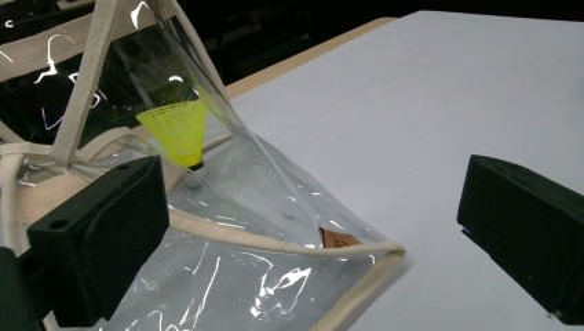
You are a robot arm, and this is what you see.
What's the range from the camera to the spot at pixel (402,79)? Use inches. A rough figure will do. Number only.
=> 16
Tell me if the spot at pixel (489,28) is beyond 27 inches from the camera.
=> Nope.
distance from camera to the spot at pixel (322,80)? Use inches. A rough figure will do. Number only.
=> 17
Depth estimate for the spot at pixel (357,91), please. Use inches. A rough figure will do. Number only.
=> 16
Could you check which is nearer to the camera, the spot at pixel (528,231) or the spot at pixel (541,79)?
=> spot at pixel (528,231)
